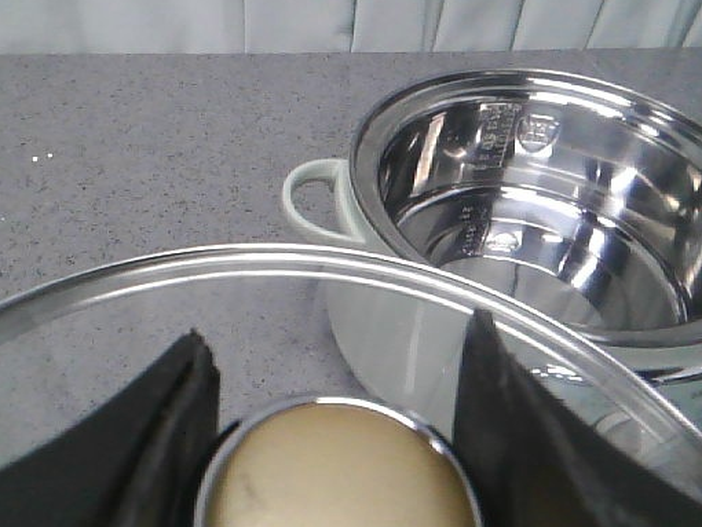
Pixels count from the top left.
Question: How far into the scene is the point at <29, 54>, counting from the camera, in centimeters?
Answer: 67.5 centimeters

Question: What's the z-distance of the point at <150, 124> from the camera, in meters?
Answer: 0.607 meters

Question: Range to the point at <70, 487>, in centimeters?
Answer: 7.3 centimeters

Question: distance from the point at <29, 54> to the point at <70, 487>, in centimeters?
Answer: 70.9 centimeters

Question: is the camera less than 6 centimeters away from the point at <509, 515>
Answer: Nope

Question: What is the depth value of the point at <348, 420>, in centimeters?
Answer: 10.4 centimeters

